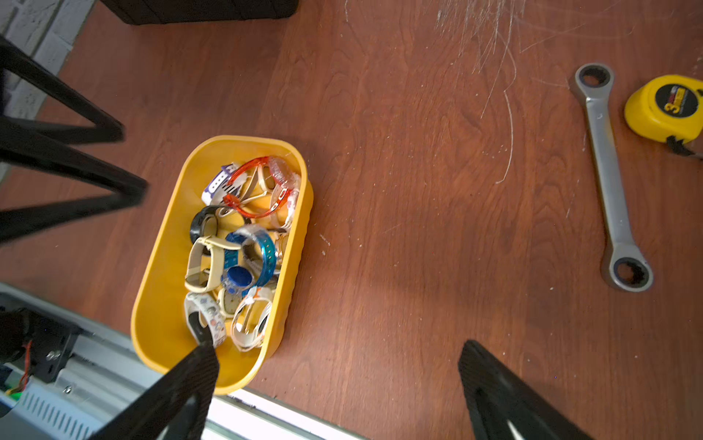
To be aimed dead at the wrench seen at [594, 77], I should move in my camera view up.
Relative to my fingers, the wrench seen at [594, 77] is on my right.
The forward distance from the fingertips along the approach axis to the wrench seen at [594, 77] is 27.2 centimeters.
